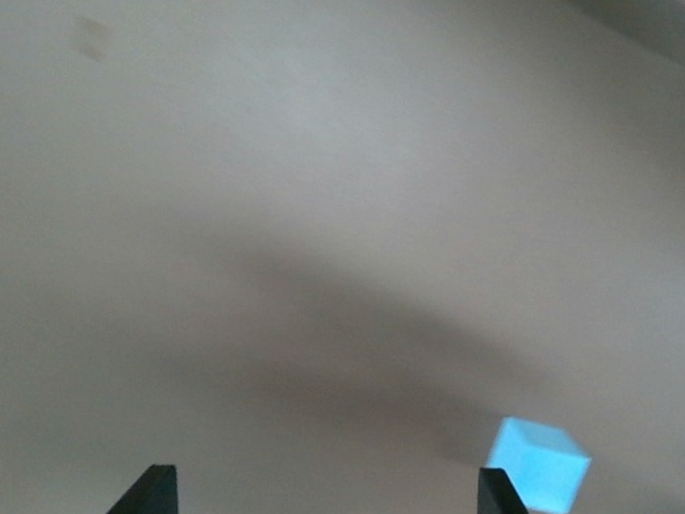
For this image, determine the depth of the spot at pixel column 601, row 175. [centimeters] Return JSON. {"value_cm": 45.9}
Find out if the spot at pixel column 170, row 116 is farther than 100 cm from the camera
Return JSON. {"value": false}
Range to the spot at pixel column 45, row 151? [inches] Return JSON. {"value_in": 17.6}
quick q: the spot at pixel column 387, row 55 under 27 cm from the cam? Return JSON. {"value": false}
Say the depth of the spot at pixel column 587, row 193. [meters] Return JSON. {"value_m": 0.462}
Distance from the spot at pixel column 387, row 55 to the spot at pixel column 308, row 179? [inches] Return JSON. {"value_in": 4.9}
